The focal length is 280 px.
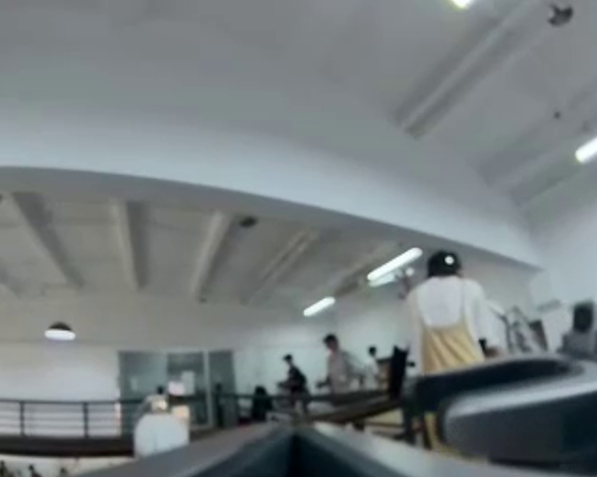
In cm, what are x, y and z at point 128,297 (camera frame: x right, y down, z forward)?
(-357.3, 115.5, 530.1)

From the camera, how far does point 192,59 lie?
1.897 m

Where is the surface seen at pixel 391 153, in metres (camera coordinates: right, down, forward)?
(0.835, -0.787, 2.512)

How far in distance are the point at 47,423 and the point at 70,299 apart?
8.193 feet

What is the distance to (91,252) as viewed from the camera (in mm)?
4262

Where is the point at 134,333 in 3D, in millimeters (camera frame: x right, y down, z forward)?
(-3351, 1843, 5020)

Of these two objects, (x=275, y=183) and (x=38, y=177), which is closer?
(x=38, y=177)

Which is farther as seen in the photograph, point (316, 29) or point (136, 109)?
point (316, 29)

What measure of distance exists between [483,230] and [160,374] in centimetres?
592.6

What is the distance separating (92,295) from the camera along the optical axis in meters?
4.966

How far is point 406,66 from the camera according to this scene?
253.3 cm

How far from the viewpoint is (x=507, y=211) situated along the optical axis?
364.0 cm

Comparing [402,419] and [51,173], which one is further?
[402,419]

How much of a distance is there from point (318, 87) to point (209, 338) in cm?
518.9

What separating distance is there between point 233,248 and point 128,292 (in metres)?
2.726

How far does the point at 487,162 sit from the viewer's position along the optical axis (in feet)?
11.607

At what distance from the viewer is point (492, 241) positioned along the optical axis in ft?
9.392

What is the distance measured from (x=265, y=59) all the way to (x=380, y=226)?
5.671 feet

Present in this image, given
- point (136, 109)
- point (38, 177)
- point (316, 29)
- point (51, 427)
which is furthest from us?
point (51, 427)

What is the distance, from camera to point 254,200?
5.204ft

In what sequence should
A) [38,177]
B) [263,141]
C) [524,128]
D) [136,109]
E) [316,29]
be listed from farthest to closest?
[524,128]
[316,29]
[263,141]
[136,109]
[38,177]

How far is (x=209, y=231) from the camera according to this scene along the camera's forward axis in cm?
430.3

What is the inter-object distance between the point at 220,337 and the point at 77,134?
533.2cm
